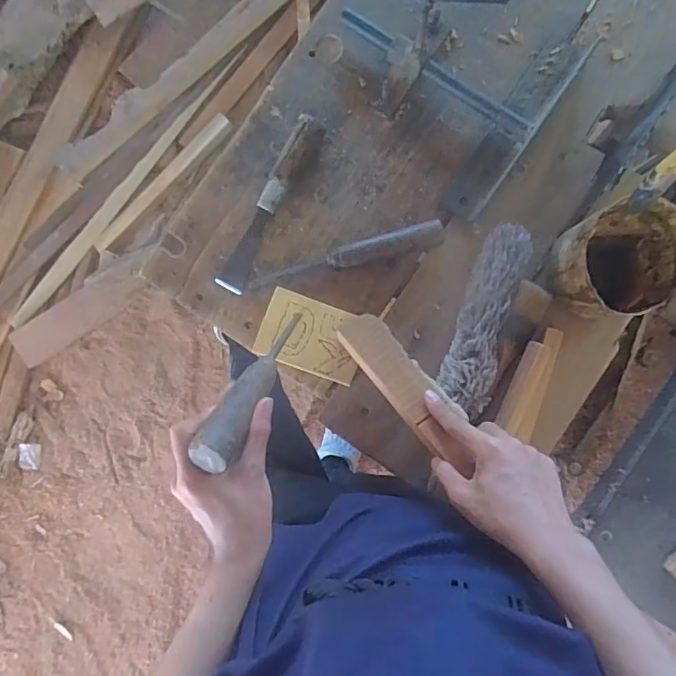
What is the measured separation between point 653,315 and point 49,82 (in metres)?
1.626

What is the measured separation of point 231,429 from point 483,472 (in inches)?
9.02

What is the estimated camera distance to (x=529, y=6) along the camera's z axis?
64.9 cm

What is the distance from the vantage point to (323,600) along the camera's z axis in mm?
379

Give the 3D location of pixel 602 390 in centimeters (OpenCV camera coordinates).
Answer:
(37.6, 7.5, 73.7)

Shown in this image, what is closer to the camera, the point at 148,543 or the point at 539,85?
the point at 539,85

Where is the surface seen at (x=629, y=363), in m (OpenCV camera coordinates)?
(0.407, 0.036, 0.724)

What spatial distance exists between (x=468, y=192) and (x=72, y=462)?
4.480ft

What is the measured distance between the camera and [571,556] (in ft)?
1.374

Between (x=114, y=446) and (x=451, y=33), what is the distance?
132.7cm

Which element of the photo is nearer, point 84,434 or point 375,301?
point 375,301

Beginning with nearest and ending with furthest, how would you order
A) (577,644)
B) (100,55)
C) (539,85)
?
(577,644)
(539,85)
(100,55)

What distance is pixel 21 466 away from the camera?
4.928ft

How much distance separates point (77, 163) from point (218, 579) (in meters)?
1.374

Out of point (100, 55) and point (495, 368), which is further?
point (100, 55)

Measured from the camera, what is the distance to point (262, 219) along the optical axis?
0.640m

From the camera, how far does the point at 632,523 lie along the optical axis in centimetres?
67.7

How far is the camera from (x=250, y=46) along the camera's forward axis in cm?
142.5

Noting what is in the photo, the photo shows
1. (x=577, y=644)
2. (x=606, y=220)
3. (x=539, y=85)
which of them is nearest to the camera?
(x=577, y=644)

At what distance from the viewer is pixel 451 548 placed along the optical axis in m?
0.478

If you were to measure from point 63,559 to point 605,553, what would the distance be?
1.476 meters

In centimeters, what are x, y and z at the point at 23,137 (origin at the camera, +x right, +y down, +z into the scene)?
(-91.1, -58.0, 150.1)

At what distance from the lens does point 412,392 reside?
549 mm
